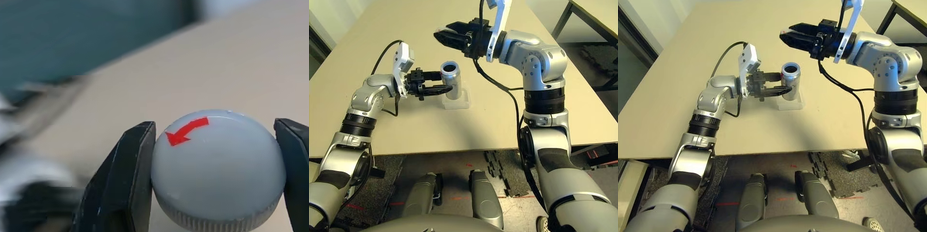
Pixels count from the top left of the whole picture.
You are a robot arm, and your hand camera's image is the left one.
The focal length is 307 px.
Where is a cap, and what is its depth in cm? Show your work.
Pixel: (218, 172)
Opposite edges: (151, 173), (285, 173)
Size in pixels = 285 - 151 = 134 px
Real size ~ 4.9 cm
Distance = focal length * real size / size in pixels = 307 * 4.9 / 134 = 11.2 cm
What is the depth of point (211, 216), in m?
0.100
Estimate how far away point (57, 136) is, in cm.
59.5
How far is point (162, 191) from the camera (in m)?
0.106
